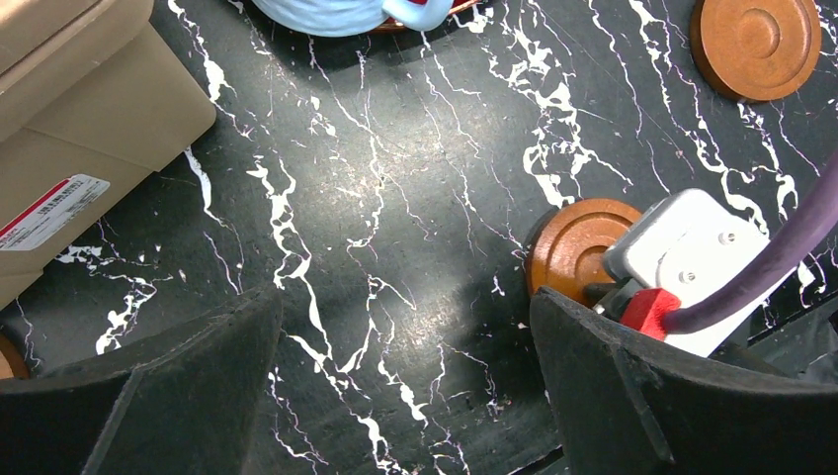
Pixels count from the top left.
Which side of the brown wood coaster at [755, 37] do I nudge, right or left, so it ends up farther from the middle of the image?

left

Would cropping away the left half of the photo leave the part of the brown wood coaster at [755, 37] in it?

yes

